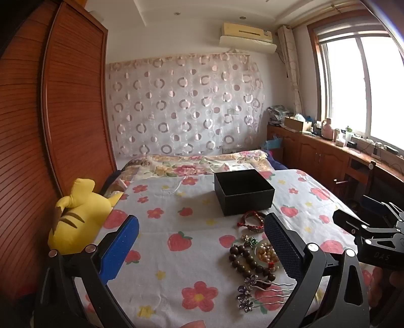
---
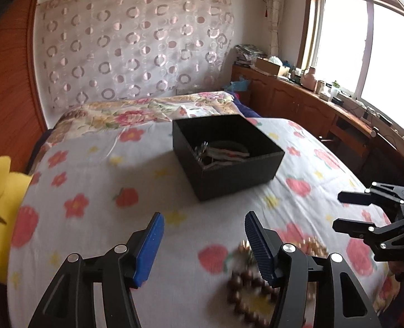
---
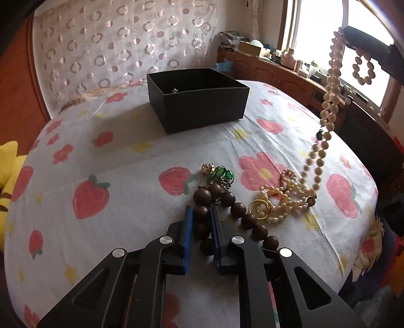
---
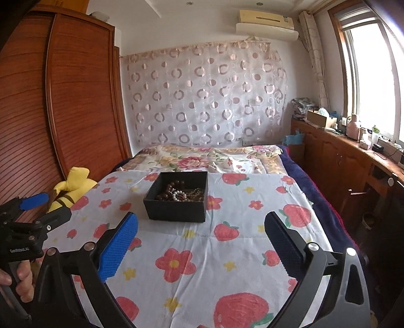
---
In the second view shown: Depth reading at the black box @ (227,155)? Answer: 0.25 m.
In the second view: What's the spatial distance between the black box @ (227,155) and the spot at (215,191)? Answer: 0.07 m.
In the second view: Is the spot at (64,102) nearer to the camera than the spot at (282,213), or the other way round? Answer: The spot at (282,213).
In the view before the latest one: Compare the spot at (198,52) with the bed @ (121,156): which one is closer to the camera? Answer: The bed @ (121,156).
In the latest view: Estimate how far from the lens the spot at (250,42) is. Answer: 1.56 m.
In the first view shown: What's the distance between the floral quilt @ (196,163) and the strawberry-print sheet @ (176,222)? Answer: 1.10 m.
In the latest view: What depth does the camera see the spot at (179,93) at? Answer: 1.97 m.
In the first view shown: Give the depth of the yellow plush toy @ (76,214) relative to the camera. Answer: 0.46 m.
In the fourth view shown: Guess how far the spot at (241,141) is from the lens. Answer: 2.17 m.
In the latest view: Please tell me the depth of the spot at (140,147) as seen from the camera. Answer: 2.35 m.
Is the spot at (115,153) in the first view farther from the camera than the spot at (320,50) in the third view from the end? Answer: Yes.
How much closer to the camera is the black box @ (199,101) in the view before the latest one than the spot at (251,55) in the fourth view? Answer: 1.46 m.
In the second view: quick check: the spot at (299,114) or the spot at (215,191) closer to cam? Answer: The spot at (215,191).
